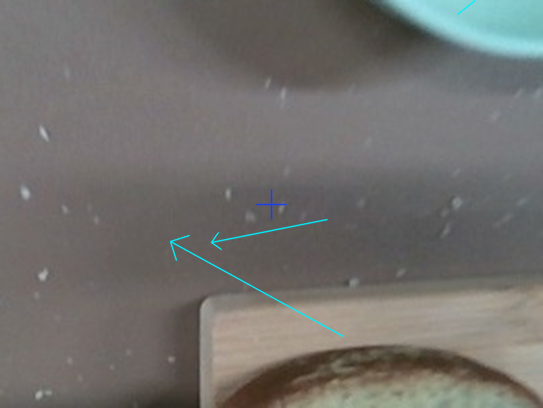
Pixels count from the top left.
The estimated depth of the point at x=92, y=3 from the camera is 211 mm.
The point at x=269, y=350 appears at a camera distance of 229 mm.
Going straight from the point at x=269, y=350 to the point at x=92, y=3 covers 107 mm.
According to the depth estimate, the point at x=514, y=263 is 260 mm from the camera.
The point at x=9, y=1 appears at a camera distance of 205 mm.
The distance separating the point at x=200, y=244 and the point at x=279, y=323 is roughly 32 mm.
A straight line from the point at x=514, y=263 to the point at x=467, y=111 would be 51 mm long.
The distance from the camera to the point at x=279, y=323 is 229 mm.
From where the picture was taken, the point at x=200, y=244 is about 231 mm away.
